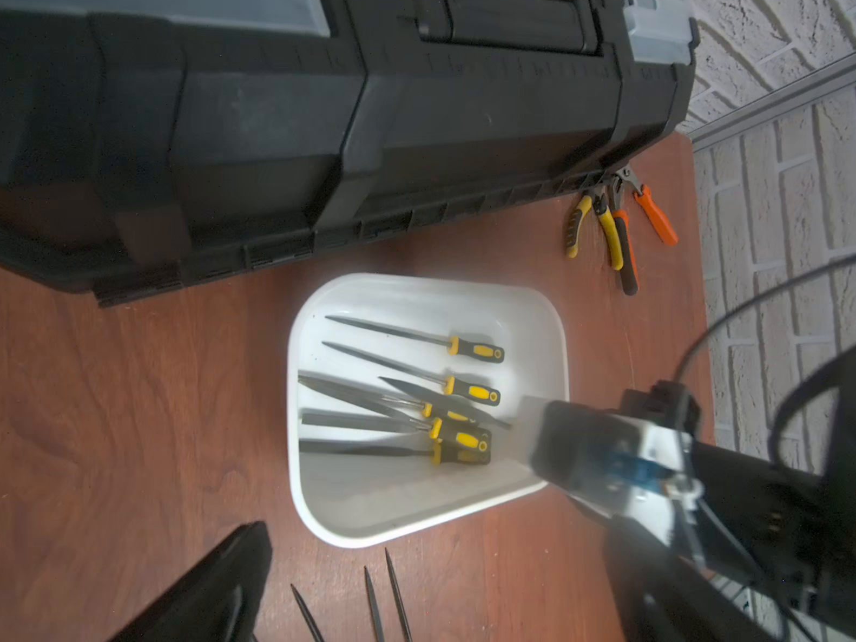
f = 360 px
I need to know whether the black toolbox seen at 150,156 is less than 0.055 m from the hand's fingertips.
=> no
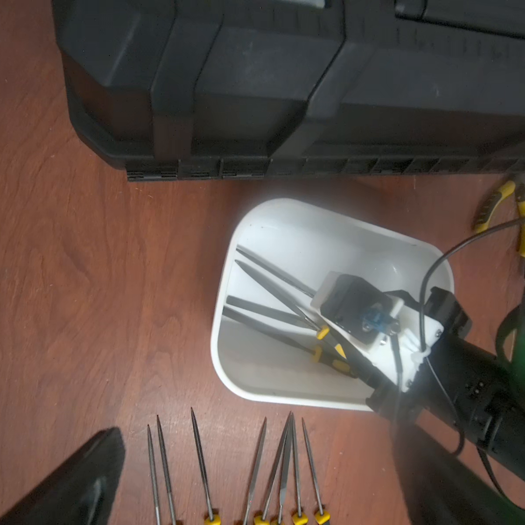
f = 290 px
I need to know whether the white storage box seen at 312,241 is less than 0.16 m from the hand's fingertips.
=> no
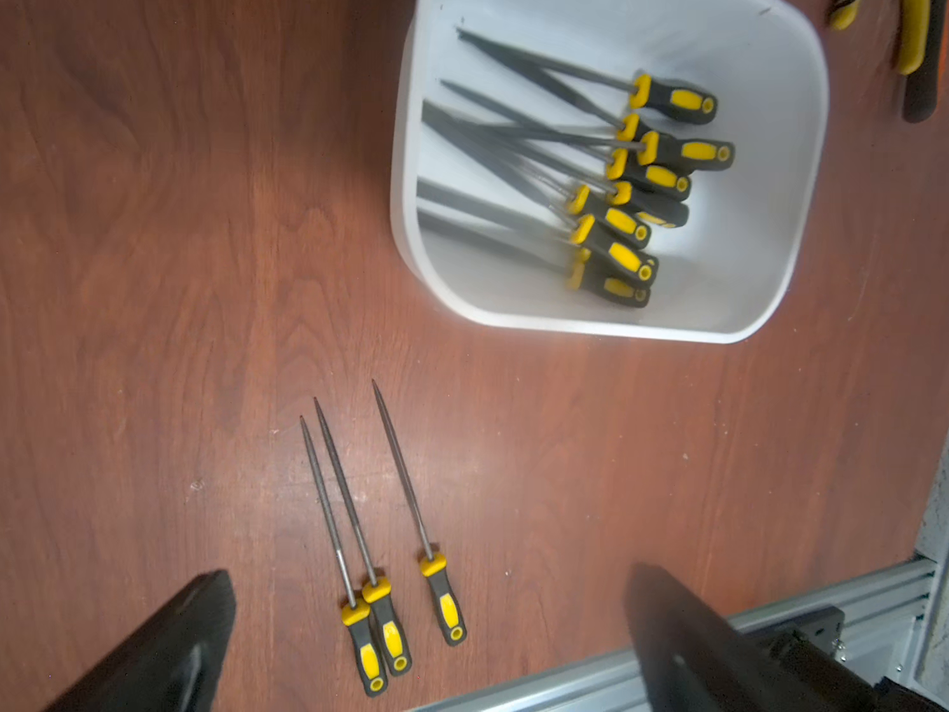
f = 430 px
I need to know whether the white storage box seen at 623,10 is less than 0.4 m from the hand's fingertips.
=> yes
